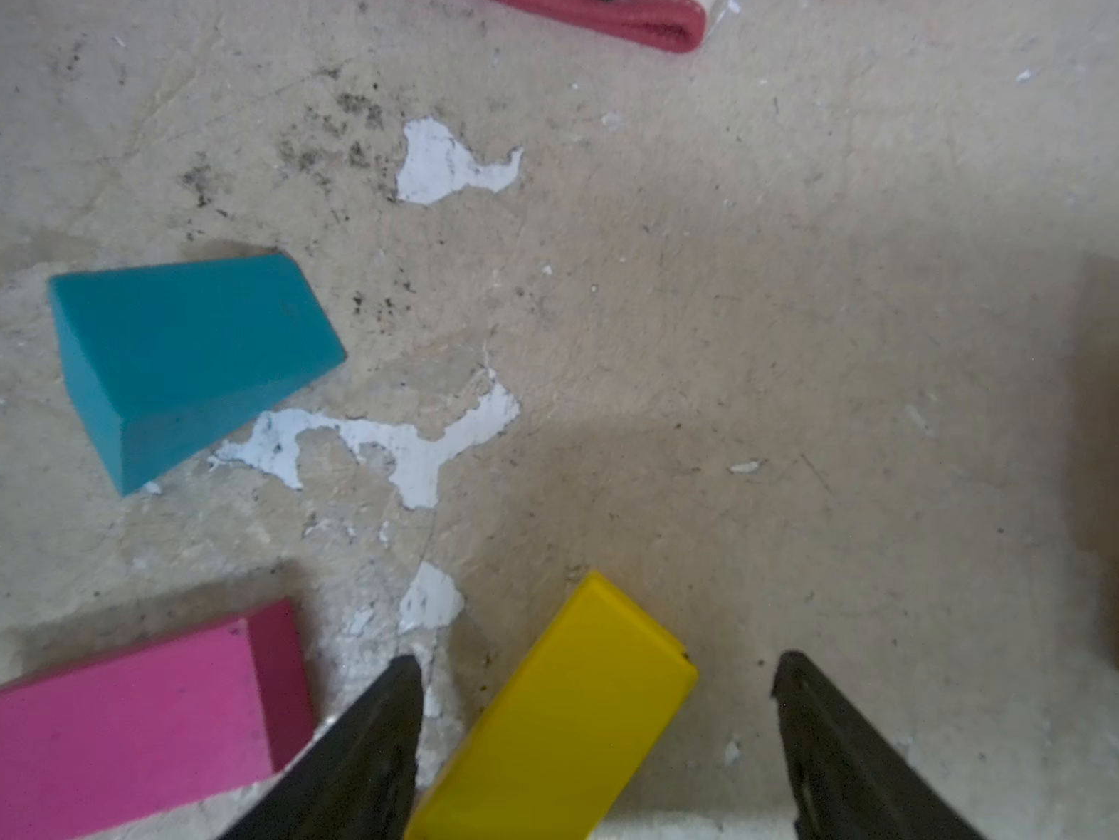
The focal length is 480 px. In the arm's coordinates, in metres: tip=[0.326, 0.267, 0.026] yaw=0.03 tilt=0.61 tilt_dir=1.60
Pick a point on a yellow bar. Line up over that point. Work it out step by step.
Yellow bar: pixel (564, 732)
Going straight down, the gripper lands at: (590, 683)
Gap right in the image: about -0.005 m
Gap up in the image: about -0.009 m
Image right, in the arm's axes = (cos(yaw), sin(yaw)) = (cos(0.03), sin(0.03)) = (1.000, 0.030)
Image up, in the arm's axes = (-sin(yaw), cos(yaw)) = (-0.030, 1.000)
Move = gap right * image right + gap up * image up = -0.005 * (1.000, 0.030) + (-0.009) * (-0.030, 1.000) = (-0.005, -0.009) m
New position = tip + move = (0.326, 0.267) + (-0.005, -0.009) = (0.321, 0.258) m
Length of the move = sqrt((-0.005)^2 + (-0.009)^2) = 0.010 m
Lined up to begin with (within 0.02 m)? 0.010 < 0.02, so yes
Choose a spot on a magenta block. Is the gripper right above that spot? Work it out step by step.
Magenta block: pixel (107, 717)
Going straight down, the gripper lands at: (590, 683)
Gap right in the image: about -0.092 m
Gap up in the image: about -0.004 m
Image right, in the arm's axes = (cos(yaw), sin(yaw)) = (cos(0.03), sin(0.03)) = (1.000, 0.030)
Image up, in the arm's axes = (-sin(yaw), cos(yaw)) = (-0.030, 1.000)
Move = gap right * image right + gap up * image up = -0.092 * (1.000, 0.030) + (-0.004) * (-0.030, 1.000) = (-0.092, -0.007) m
New position = tip + move = (0.326, 0.267) + (-0.092, -0.007) = (0.234, 0.260) m
Length of the move = sqrt((-0.092)^2 + (-0.007)^2) = 0.092 m
Lined up (within 0.02 m)? 0.092 >= 0.02, so no
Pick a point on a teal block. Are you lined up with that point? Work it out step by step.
Teal block: pixel (186, 347)
Going straight down, the gripper lands at: (590, 683)
Gap right in the image: about -0.078 m
Gap up in the image: about 0.061 m
Image right, in the arm's axes = (cos(yaw), sin(yaw)) = (cos(0.03), sin(0.03)) = (1.000, 0.030)
Image up, in the arm's axes = (-sin(yaw), cos(yaw)) = (-0.030, 1.000)
Move = gap right * image right + gap up * image up = -0.078 * (1.000, 0.030) + 0.061 * (-0.030, 1.000) = (-0.080, 0.059) m
New position = tip + move = (0.326, 0.267) + (-0.080, 0.059) = (0.246, 0.326) m
Length of the move = sqrt((-0.080)^2 + 0.059^2) = 0.099 m
Lined up (within 0.02 m)? 0.099 >= 0.02, so no
